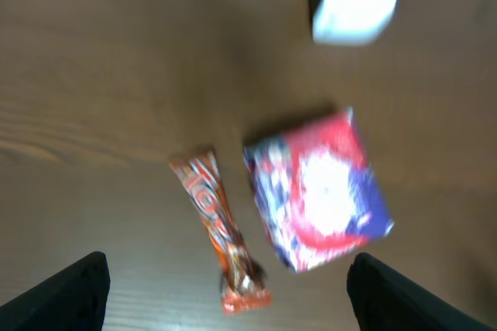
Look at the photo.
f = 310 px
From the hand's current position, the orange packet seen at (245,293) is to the right.
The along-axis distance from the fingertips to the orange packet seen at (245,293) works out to 14.9 cm.
